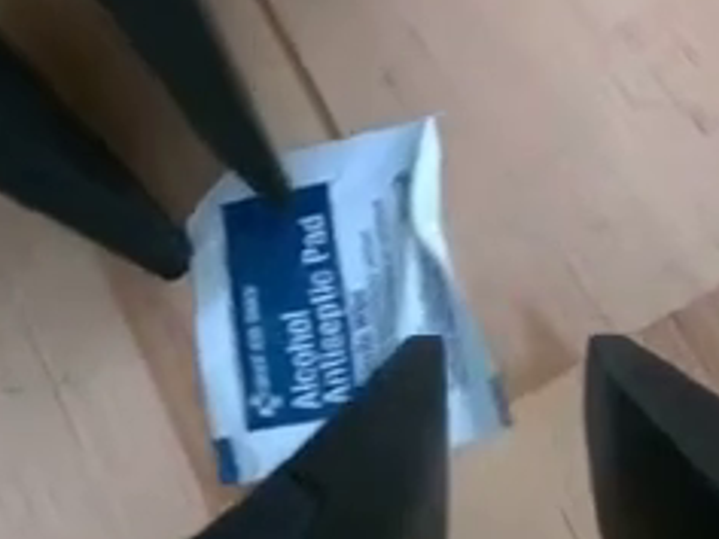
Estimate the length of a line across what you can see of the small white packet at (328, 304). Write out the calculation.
True size: about 4.2 cm
Opposite edges: (196, 333), (452, 279)
Size in the image = sqrt((452 - 196)^2 + (333 - 279)^2) = 262 px
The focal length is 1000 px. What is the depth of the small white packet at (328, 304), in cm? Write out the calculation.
Depth = focal length * true size / size in the image = 1000 * 4.2 / 262 = 16.0 cm
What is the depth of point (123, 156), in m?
0.167
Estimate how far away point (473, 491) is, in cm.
14.8
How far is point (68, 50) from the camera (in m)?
0.172
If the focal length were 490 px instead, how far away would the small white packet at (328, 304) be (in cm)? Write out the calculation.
Depth = focal length * true size / size in the image = 490 * 4.2 / 262 = 7.9 cm
